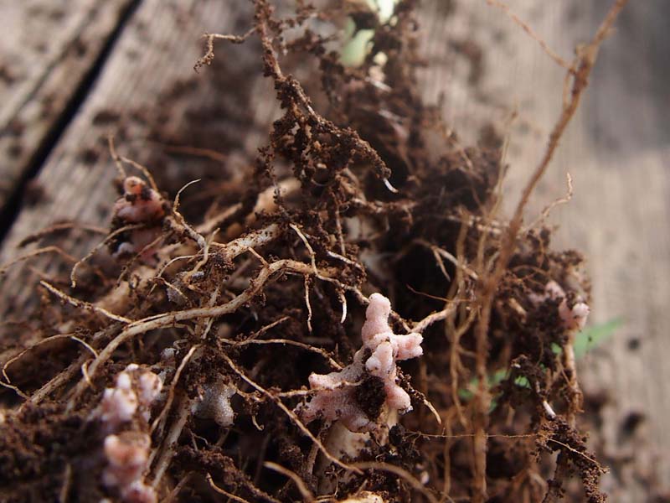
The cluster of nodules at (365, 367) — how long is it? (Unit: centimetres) 1.2 cm
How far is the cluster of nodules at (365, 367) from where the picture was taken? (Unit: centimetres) 8.2 cm
